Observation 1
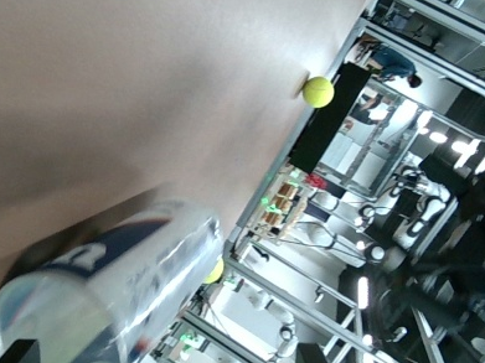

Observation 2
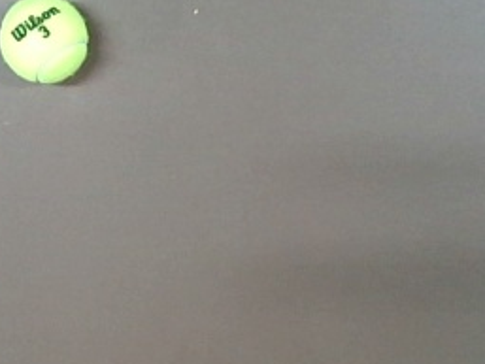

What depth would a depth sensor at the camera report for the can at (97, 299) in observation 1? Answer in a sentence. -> That's 20 cm.
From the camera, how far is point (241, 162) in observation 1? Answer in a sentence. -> The camera is 81 cm from point (241, 162) in observation 1.
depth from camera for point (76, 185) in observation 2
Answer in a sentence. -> Its depth is about 62 cm.
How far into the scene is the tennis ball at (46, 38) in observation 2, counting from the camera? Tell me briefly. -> About 55 cm from the camera.
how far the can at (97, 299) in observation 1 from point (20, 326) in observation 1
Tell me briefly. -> approx 4 cm
